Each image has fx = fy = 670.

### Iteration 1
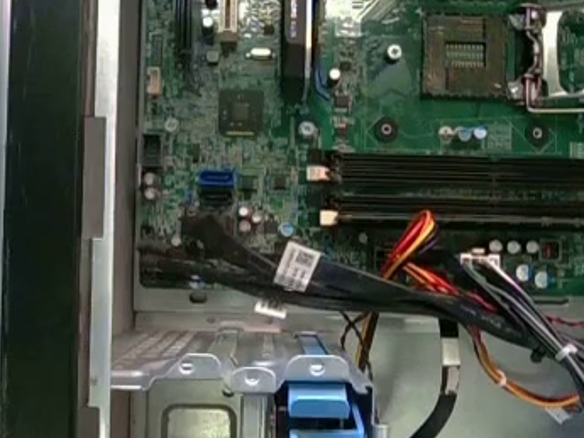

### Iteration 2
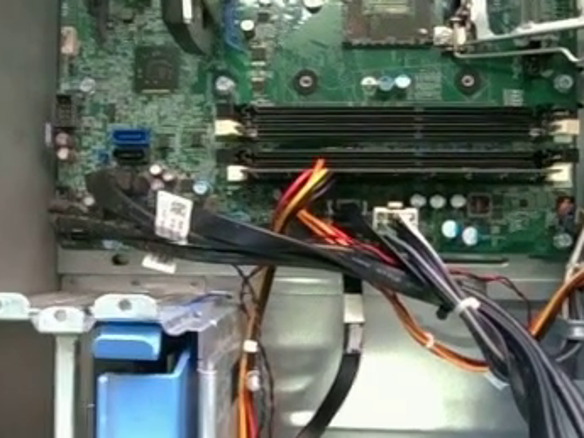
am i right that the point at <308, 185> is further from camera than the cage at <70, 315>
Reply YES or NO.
YES
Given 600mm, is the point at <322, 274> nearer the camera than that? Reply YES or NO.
YES
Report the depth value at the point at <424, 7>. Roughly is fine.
315mm
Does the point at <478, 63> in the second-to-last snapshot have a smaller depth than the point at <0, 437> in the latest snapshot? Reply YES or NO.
NO
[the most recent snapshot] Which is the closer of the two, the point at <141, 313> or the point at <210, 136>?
the point at <141, 313>
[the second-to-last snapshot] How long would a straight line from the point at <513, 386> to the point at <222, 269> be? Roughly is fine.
158mm
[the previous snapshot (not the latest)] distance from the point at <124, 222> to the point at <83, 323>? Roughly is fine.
136mm
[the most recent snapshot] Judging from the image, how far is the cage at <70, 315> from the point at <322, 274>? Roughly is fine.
168mm
